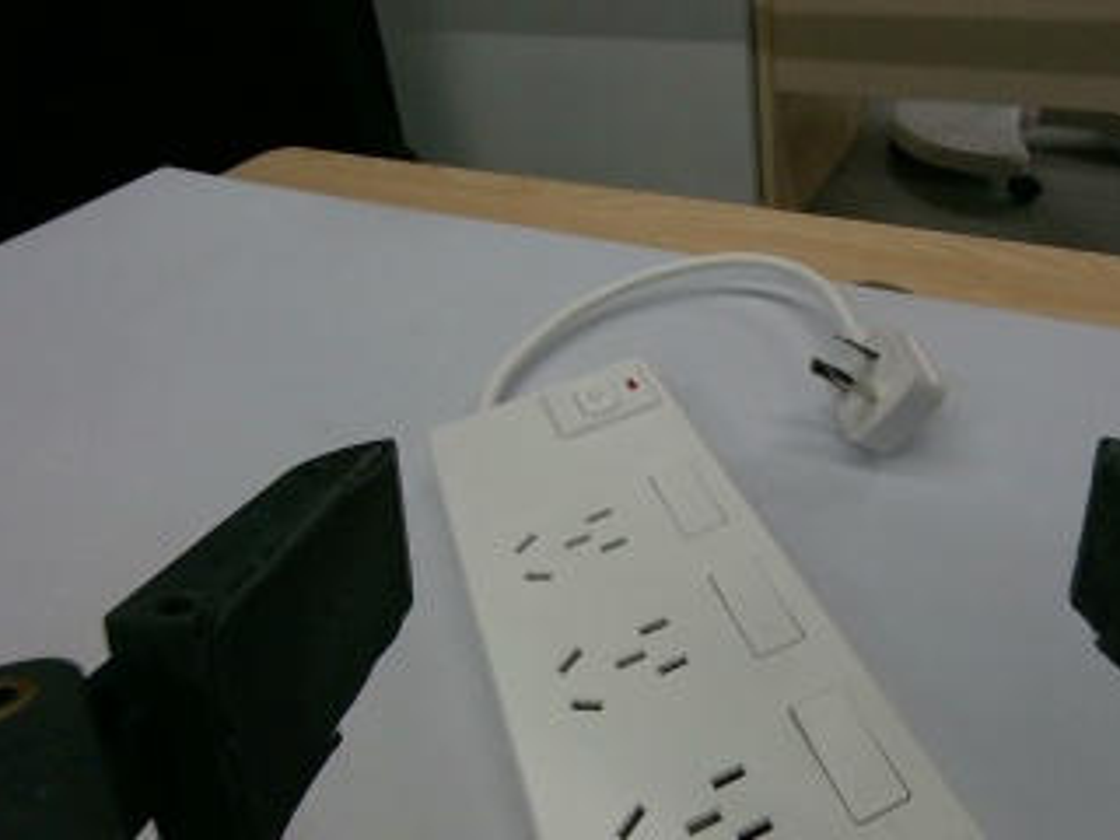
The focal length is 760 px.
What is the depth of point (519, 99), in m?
1.61
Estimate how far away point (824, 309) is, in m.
0.34
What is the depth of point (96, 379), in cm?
36.5
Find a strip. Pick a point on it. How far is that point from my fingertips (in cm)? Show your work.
Where the fingertips would meet: at (734, 464), depth ≈ 11.2 cm
Strip: at (670, 645), depth ≈ 19.3 cm
Forward = object depth - fingertip depth = 19.3 - 11.2 = 8.1 cm
Right of the fingertips ≈ -1.0 cm
Down from the fingertips ≈ 5.1 cm
Distance = √(forward² + right² + down²) = √(8.1² + (-1.0)² + 5.1²) = 9.6 cm
